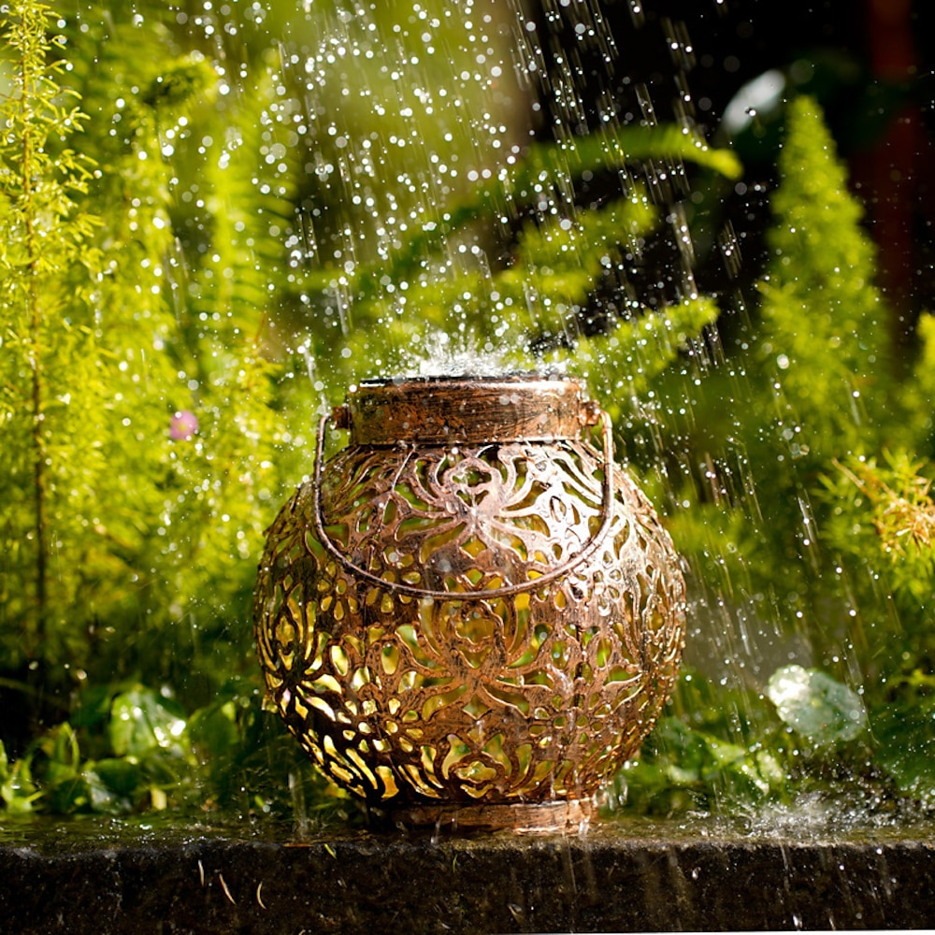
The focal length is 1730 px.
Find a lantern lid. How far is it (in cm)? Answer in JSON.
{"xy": [467, 409], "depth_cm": 63.3}
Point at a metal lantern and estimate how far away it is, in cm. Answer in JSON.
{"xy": [471, 604], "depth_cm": 61.0}
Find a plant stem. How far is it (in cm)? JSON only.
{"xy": [34, 350], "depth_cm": 77.8}
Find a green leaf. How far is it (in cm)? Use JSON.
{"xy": [816, 704], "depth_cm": 75.5}
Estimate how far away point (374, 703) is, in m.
0.61
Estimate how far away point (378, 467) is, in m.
0.64
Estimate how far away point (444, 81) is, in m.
1.07
